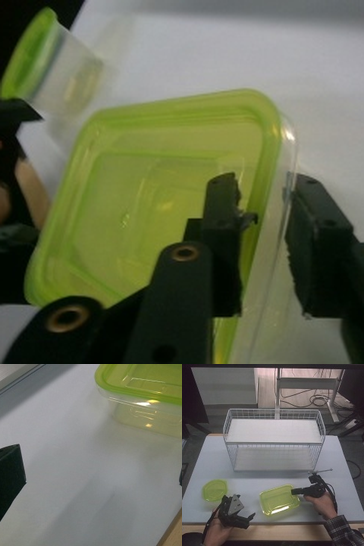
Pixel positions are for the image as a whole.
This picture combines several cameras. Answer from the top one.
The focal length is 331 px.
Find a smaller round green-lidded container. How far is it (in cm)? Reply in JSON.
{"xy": [52, 64], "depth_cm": 30.0}
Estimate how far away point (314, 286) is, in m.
0.076
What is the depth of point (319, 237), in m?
0.073
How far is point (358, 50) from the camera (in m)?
0.152
